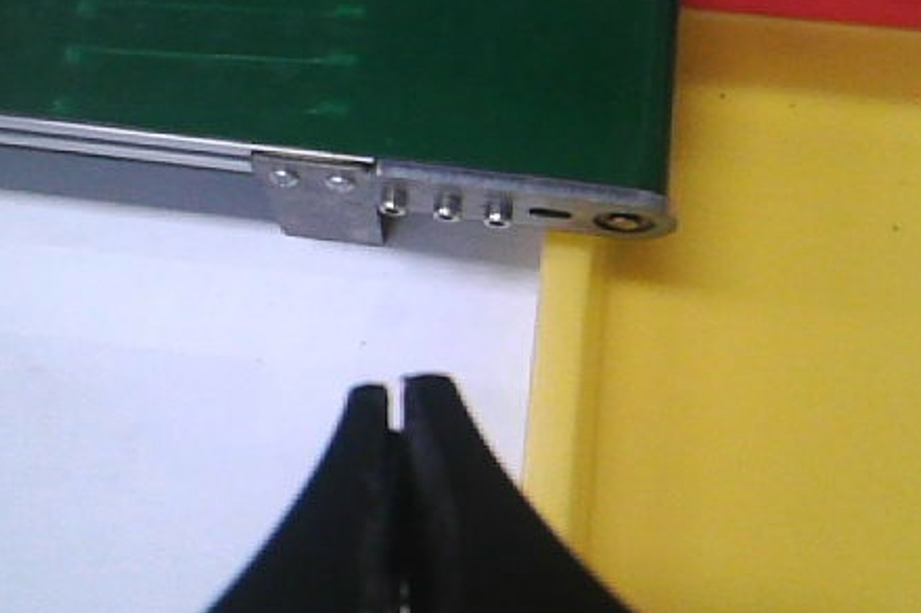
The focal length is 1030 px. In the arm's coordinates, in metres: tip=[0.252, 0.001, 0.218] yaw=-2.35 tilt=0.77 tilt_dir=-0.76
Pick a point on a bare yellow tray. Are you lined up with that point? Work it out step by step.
Bare yellow tray: pixel (819, 394)
Going straight down, the gripper lands at: (432, 565)
Gap right in the image ~ 0.118 m
Gap up in the image ~ 0.046 m
Image right, in the arm's axes = (cos(yaw), sin(yaw)) = (cos(-2.35), sin(-2.35)) = (-0.703, -0.711)
Image up, in the arm's axes = (-sin(yaw), cos(yaw)) = (0.711, -0.703)
Move = gap right * image right + gap up * image up = 0.118 * (-0.703, -0.711) + 0.046 * (0.711, -0.703) = (-0.050, -0.116) m
Goal = tip + move = (0.252, 0.001) + (-0.050, -0.116) = (0.202, -0.115) m
Distance to move = sqrt((-0.050)**2 + (-0.116)**2) = 0.126 m
Lined up (within 0.02 m)? 0.126 >= 0.02, so no
